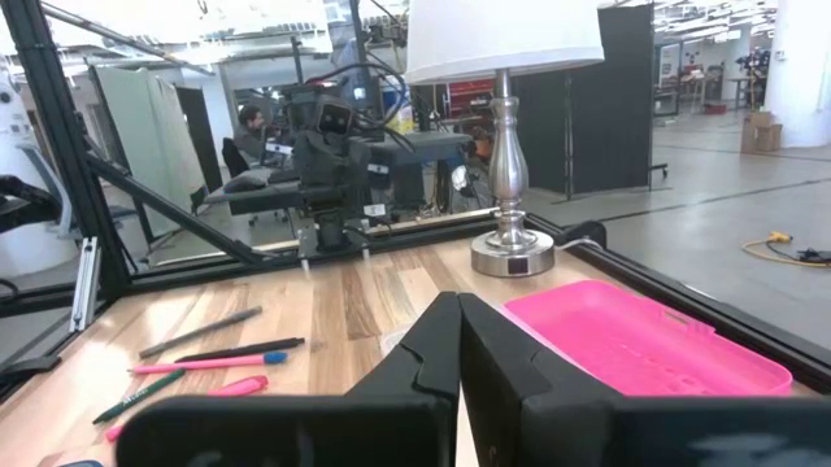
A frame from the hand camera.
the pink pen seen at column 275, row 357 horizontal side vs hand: left
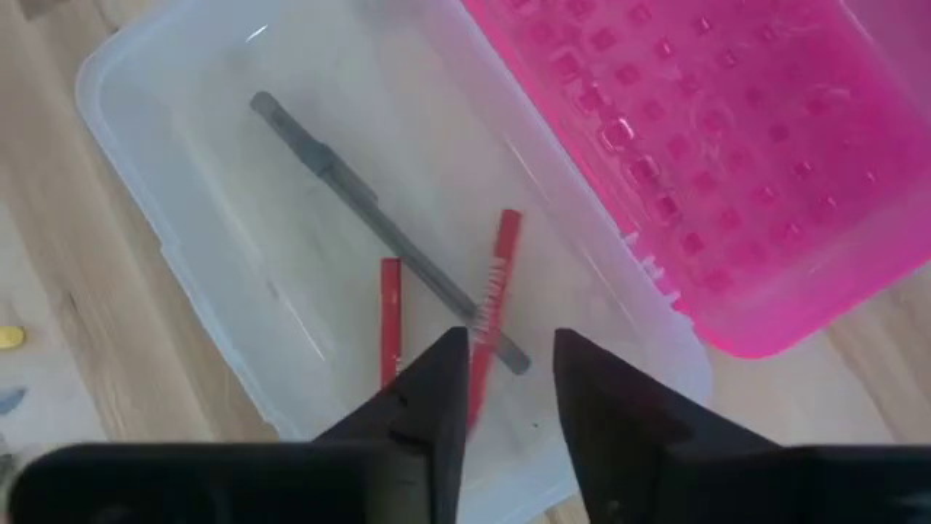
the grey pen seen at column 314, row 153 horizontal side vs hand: left
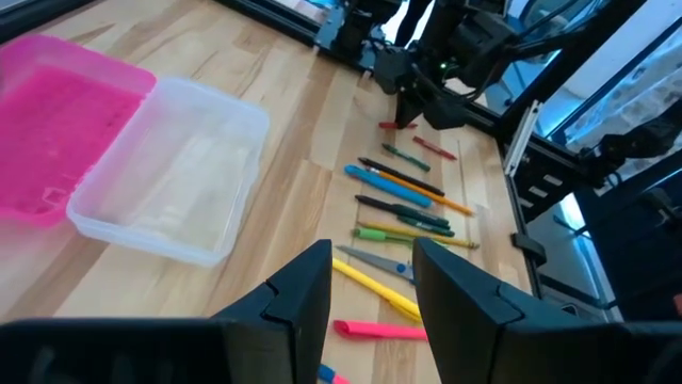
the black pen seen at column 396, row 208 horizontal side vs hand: right
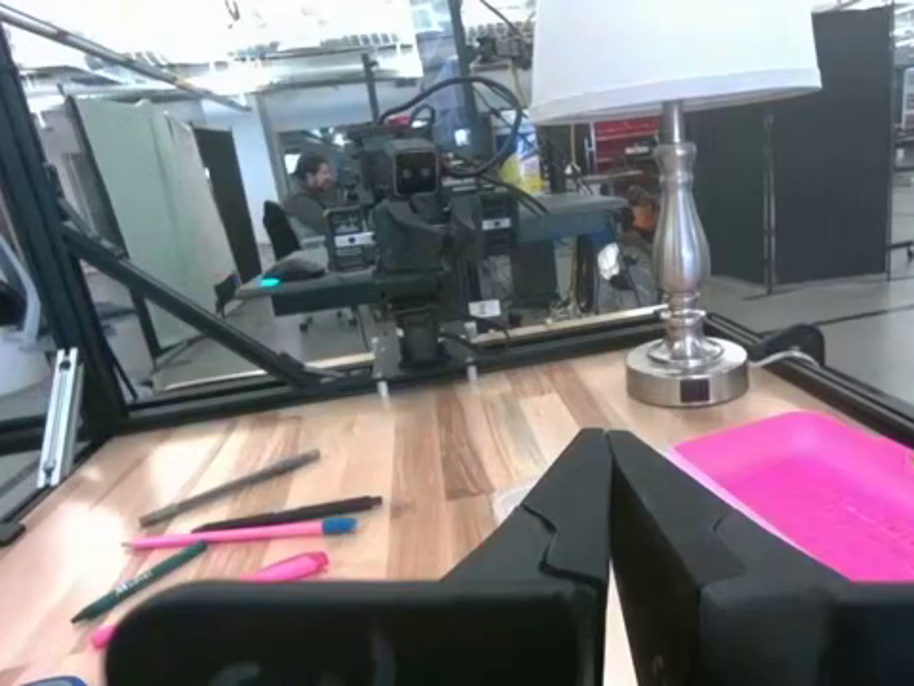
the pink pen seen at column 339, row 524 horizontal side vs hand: left
